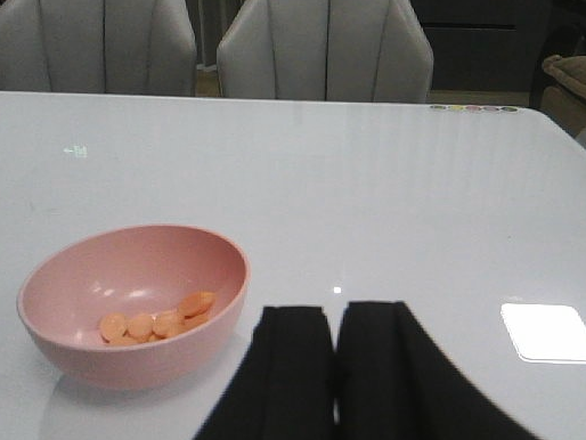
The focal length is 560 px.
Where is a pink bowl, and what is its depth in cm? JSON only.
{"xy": [131, 269], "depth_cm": 40.0}
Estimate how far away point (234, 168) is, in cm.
65.5
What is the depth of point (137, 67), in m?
1.33
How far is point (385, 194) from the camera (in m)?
0.61
